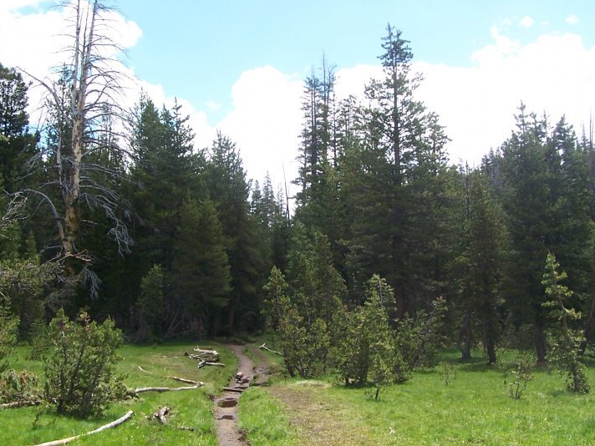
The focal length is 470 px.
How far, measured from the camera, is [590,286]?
35111 millimetres

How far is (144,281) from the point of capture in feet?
135

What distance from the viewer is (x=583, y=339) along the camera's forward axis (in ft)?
64.6

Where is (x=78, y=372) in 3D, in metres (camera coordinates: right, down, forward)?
(-6.53, 4.46, 14.31)

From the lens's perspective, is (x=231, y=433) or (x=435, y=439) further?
(x=231, y=433)

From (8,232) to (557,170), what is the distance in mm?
37867

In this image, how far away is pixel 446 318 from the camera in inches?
1563

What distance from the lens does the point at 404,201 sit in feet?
119

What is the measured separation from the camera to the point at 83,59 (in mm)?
22960

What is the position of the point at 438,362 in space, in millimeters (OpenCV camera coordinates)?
(10224, 10081, 33555)

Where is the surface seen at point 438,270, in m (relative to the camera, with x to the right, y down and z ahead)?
(12.11, 4.05, 39.70)

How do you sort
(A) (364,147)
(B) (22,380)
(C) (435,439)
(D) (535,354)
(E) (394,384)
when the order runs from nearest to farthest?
1. (C) (435,439)
2. (B) (22,380)
3. (E) (394,384)
4. (D) (535,354)
5. (A) (364,147)

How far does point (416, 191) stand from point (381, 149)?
4.46m

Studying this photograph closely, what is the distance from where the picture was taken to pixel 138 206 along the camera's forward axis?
47416mm

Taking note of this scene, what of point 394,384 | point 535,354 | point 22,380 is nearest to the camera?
point 22,380

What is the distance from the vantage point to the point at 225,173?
5736cm

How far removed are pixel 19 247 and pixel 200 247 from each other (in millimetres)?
14413

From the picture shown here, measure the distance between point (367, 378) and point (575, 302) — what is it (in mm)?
18973

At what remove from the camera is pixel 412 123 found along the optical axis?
123 ft

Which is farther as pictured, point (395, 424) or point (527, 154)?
point (527, 154)

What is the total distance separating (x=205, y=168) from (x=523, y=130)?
3483 cm

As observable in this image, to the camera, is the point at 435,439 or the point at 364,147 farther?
the point at 364,147

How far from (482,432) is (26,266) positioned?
13.4m
